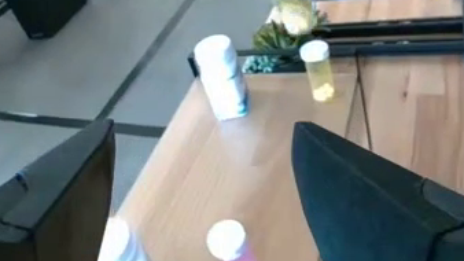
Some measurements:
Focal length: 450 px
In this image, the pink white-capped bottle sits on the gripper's right.
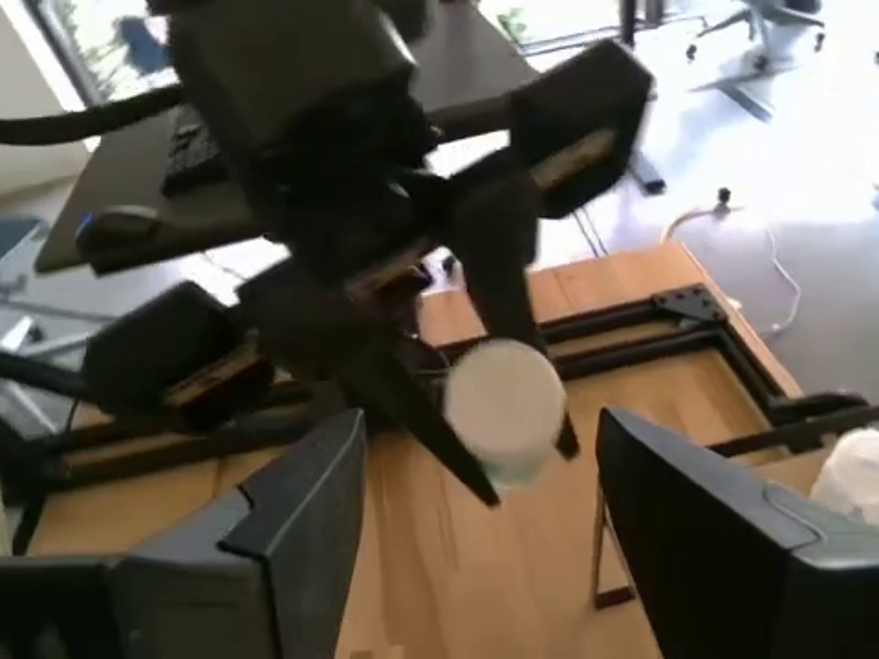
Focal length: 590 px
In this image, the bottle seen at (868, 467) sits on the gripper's right.
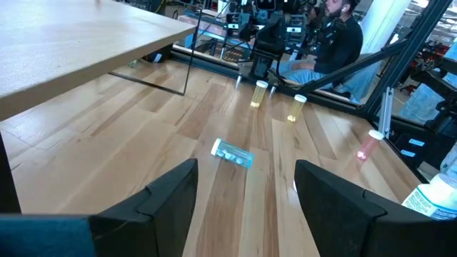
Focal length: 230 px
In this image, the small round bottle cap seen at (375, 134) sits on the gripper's right.
